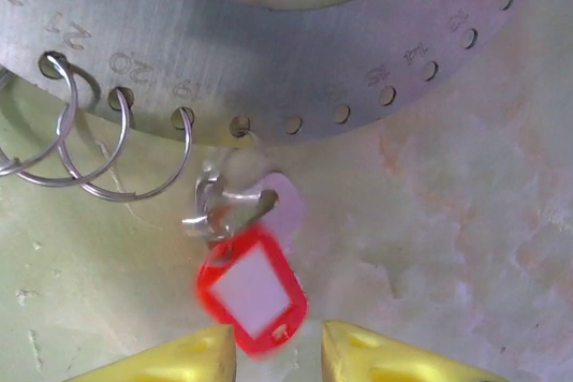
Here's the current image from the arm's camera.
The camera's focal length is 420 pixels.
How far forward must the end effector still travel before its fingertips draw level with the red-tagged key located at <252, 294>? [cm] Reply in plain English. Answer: 1 cm from the fingertips.
